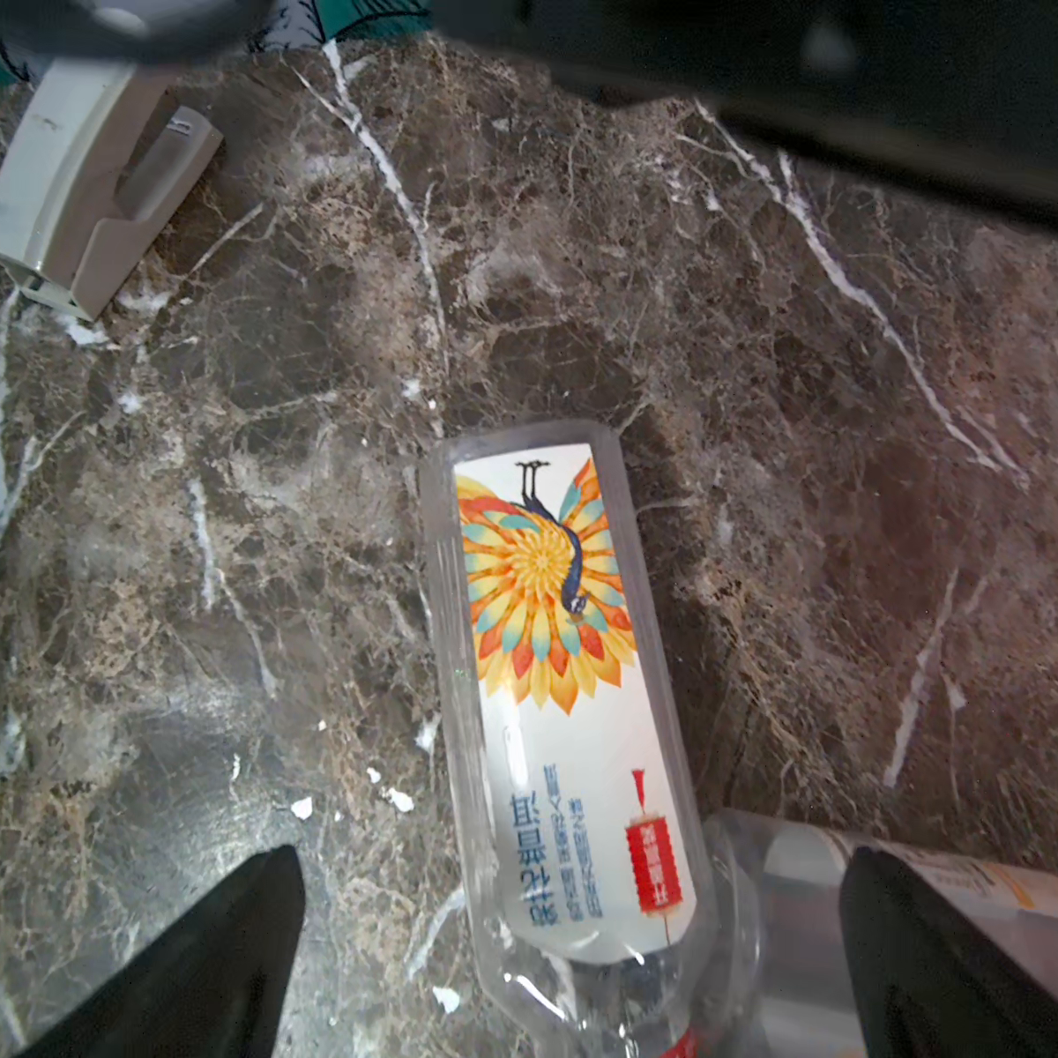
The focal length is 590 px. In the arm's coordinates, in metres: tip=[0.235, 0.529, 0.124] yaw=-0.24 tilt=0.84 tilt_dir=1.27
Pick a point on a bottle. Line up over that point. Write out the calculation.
Bottle: pixel (588, 879)
Spot straight below the gripper: (547, 859)
Gap right in the image ≈ 0.009 m
Gap up in the image ≈ -0.004 m
Image right, in the arm's axes = (cos(yaw), sin(yaw)) = (cos(-0.24), sin(-0.24)) = (0.971, -0.238)
Image up, in the arm's axes = (-sin(yaw), cos(yaw)) = (0.238, 0.971)
Move = gap right × image right + gap up × image up = 0.009 × (0.971, -0.238) + (-0.004) × (0.238, 0.971) = (0.008, -0.006) m
New position = tip + move = (0.235, 0.529) + (0.008, -0.006) = (0.243, 0.523) m
Length of the move = √(0.008² + (-0.006)²) = 0.010 m
Lined up before the move (within 0.02 m)? 0.010 < 0.02, so yes
